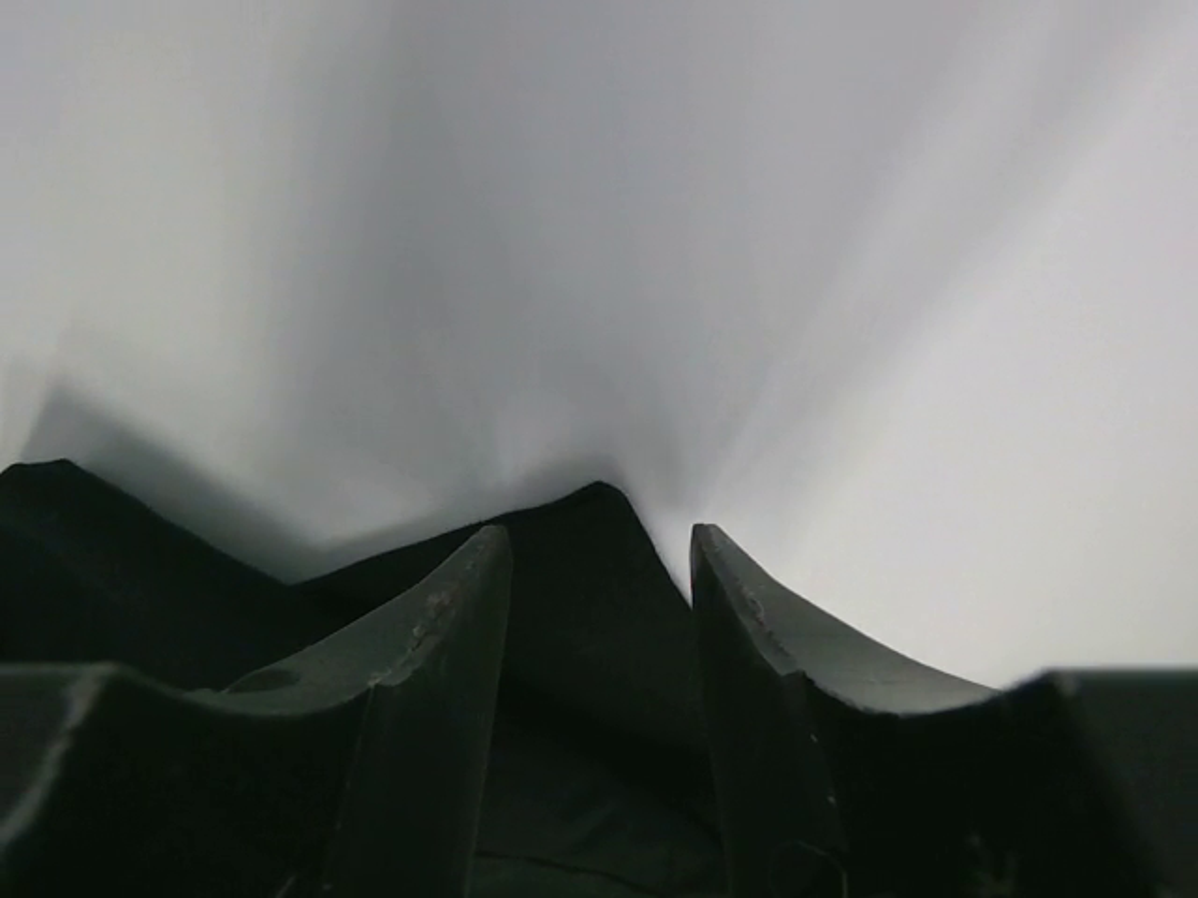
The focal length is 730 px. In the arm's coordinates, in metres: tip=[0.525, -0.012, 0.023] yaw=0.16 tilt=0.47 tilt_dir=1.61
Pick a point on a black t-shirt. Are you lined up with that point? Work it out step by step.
Black t-shirt: pixel (596, 618)
Spot straight below the gripper: (595, 529)
Error right in the image ≈ 0.000 m
Error up in the image ≈ -0.023 m
Image right, in the arm's axes = (cos(yaw), sin(yaw)) = (cos(0.16), sin(0.16)) = (0.987, 0.159)
Image up, in the arm's axes = (-sin(yaw), cos(yaw)) = (-0.159, 0.987)
Move = error right · image right + error up · image up = 0.000 · (0.987, 0.159) + (-0.023) · (-0.159, 0.987) = (0.004, -0.023) m
Target = tip + move = (0.525, -0.012) + (0.004, -0.023) = (0.529, -0.035) m
Distance to move = √(0.004² + (-0.023)²) = 0.023 m
Lined up (within 0.02 m)? 0.023 ≥ 0.02, so no
